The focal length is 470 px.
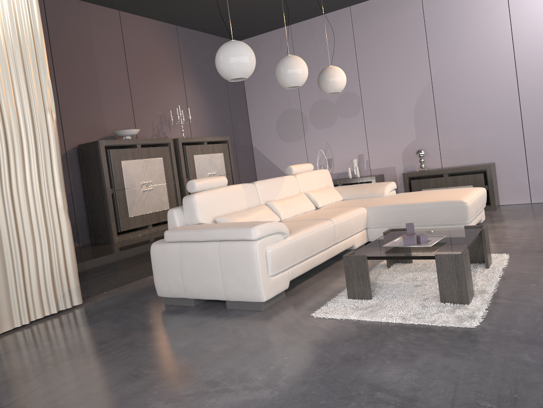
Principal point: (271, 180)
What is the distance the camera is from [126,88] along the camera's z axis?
18.8 feet

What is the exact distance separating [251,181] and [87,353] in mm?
5332

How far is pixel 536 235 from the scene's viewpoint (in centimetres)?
401

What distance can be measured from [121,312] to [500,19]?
5.42 meters

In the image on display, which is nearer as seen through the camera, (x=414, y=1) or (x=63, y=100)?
(x=63, y=100)

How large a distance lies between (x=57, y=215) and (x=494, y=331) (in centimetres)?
301

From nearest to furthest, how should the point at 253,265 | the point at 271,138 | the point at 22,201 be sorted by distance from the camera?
the point at 253,265
the point at 22,201
the point at 271,138

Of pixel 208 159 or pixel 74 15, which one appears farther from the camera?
pixel 208 159

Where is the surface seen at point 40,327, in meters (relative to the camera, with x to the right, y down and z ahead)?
(-1.58, 1.00, 3.20)

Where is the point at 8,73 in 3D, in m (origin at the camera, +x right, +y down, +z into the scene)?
(-1.87, -0.76, 3.34)

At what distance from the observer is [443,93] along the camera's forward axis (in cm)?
620

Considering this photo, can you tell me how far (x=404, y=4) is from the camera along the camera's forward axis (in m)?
6.35

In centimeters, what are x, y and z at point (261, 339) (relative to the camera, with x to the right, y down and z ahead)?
(-5, 82, 244)

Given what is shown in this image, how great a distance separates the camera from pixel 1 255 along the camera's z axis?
3183 millimetres

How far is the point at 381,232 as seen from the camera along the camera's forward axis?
4.32m

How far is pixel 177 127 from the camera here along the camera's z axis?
21.1 feet

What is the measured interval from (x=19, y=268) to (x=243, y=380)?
208 cm

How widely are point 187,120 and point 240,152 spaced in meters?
1.25

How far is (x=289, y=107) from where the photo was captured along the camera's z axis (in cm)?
744

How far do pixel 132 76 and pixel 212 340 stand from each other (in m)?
4.19

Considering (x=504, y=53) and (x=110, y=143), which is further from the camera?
(x=504, y=53)

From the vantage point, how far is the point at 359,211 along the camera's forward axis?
421 cm

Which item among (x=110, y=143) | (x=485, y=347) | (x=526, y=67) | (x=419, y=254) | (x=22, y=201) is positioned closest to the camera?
(x=485, y=347)
